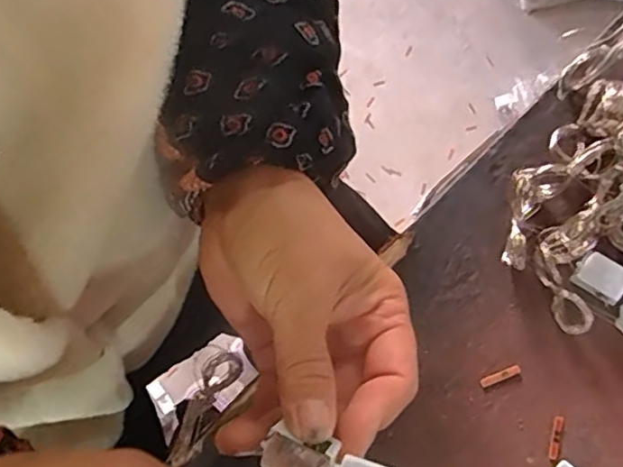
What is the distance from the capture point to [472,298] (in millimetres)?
336

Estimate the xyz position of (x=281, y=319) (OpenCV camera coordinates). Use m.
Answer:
(-0.011, 0.033, 0.234)

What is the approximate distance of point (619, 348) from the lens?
12.64 inches

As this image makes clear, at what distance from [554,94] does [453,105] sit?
84.9 centimetres

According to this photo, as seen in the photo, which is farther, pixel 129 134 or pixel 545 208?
pixel 545 208

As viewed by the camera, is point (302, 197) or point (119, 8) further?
point (302, 197)

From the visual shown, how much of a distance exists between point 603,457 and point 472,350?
0.09m

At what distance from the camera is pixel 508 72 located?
1.14 metres

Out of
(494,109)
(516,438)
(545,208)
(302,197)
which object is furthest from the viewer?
(494,109)

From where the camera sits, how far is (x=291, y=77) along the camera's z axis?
0.28m

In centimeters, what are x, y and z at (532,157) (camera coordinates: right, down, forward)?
(12.4, -4.2, 34.8)

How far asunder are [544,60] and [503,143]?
0.85m

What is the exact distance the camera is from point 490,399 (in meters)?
0.32

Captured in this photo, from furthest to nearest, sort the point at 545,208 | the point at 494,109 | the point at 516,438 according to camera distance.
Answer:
the point at 494,109
the point at 545,208
the point at 516,438

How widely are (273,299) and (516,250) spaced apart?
6.00 inches

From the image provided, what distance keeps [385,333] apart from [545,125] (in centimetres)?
17.7

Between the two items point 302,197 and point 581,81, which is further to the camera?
point 581,81

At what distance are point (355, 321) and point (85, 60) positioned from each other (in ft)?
0.45

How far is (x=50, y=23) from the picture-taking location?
0.20 m

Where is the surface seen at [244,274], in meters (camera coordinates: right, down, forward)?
(-0.026, 0.017, 0.248)

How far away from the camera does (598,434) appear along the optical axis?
0.31 metres

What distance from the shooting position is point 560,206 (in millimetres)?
345

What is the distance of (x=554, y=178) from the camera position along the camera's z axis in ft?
1.10
